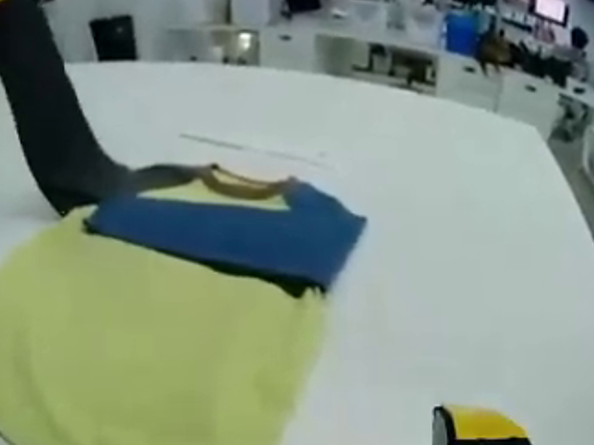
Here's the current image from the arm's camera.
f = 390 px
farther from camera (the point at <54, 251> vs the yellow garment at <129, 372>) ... point at <54, 251>
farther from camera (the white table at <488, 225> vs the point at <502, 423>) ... white table at <488, 225>
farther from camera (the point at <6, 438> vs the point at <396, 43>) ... point at <396, 43>
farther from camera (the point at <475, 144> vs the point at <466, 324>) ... point at <475, 144>
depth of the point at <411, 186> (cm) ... 56.0
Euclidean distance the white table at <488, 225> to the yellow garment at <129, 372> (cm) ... 46.6
